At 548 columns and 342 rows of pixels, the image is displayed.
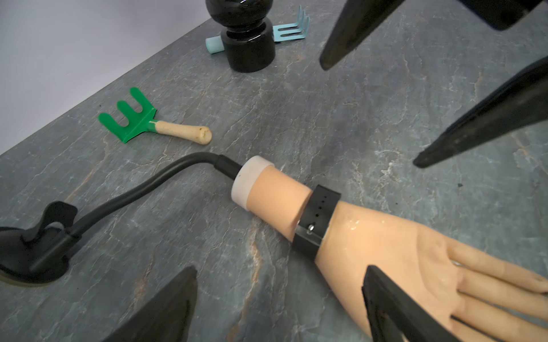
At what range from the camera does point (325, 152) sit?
23.8cm

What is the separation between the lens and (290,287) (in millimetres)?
169

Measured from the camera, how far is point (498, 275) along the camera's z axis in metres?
0.132

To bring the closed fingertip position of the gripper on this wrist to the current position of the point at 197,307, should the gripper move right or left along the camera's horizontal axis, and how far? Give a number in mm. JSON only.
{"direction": "left", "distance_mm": 70}

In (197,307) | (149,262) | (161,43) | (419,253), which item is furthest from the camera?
(161,43)

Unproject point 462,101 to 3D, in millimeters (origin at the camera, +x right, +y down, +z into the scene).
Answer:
(245, -83, 253)

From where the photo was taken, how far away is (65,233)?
18.8cm

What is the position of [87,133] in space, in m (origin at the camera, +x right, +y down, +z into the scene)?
(-0.308, -0.053, 0.313)

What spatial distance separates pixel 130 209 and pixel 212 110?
169 mm

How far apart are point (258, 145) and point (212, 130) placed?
0.253 ft

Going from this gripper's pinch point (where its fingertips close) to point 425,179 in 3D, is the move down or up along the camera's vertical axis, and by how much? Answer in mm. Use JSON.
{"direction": "up", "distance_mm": 40}

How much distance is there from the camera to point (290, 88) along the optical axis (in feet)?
1.014

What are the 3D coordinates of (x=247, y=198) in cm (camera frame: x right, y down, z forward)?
(-2.5, 2.5, 16.9)

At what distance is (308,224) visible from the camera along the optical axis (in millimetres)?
140

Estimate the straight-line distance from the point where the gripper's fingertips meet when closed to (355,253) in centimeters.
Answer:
7.1

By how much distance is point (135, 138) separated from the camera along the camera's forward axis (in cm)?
29.2

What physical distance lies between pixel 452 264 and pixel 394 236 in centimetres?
4.3

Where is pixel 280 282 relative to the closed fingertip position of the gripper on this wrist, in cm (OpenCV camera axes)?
(0.3, 4.5, 7.7)

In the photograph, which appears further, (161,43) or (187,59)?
(161,43)

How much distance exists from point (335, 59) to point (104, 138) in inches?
14.09

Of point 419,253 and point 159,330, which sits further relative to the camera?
point 419,253

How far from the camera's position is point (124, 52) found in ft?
1.312

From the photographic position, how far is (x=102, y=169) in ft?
0.880

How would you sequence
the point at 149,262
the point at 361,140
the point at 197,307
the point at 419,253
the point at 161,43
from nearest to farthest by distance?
the point at 419,253
the point at 197,307
the point at 149,262
the point at 361,140
the point at 161,43

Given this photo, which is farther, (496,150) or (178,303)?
(496,150)

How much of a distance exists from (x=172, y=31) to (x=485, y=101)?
57.1 cm

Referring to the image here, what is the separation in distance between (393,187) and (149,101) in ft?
1.287
